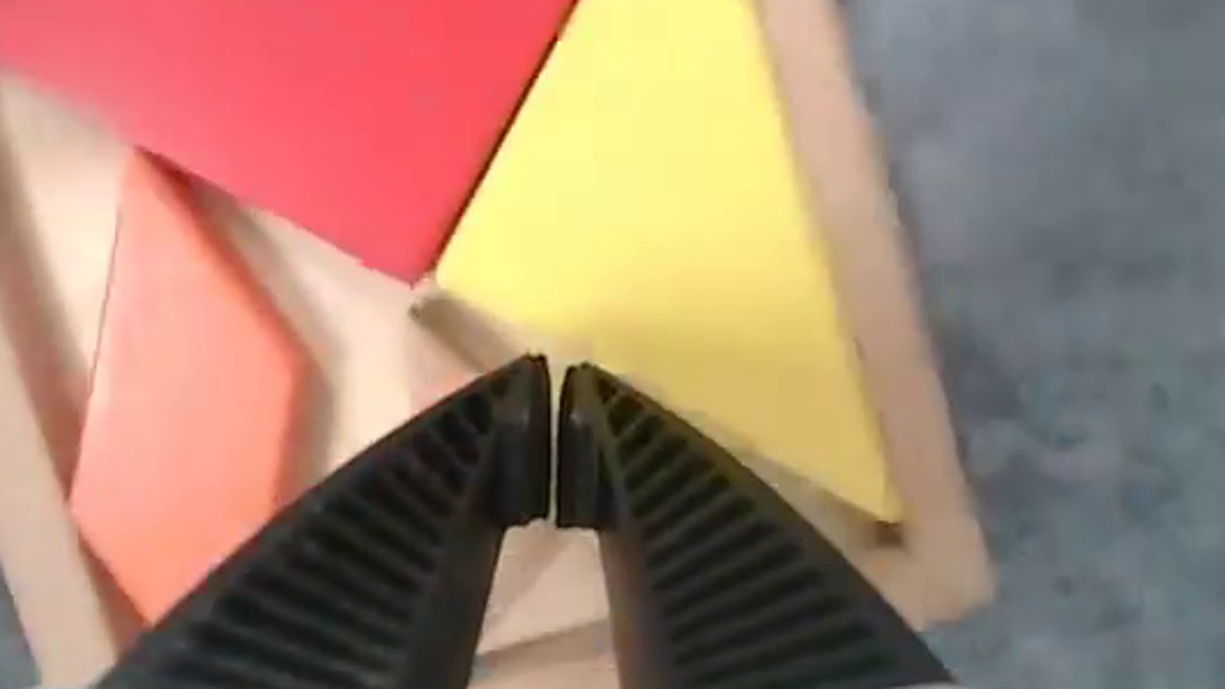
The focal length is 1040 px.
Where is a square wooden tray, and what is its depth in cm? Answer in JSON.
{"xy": [843, 134], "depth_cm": 13.7}
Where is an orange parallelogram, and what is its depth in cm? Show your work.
Position in the image: (192, 399)
Edges: (93, 381), (306, 417)
Size in the image = sqrt((306 - 93)^2 + (417 - 381)^2) = 216 px
Physical size: about 2.6 cm
Distance from the camera = focal length * physical size / size in the image = 1040 * 2.6 / 216 = 12.5 cm
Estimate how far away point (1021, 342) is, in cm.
14.7
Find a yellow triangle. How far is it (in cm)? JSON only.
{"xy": [664, 229], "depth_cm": 13.5}
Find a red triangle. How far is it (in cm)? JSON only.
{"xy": [295, 51], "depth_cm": 12.9}
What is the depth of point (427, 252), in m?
0.132
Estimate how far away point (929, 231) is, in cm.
14.5
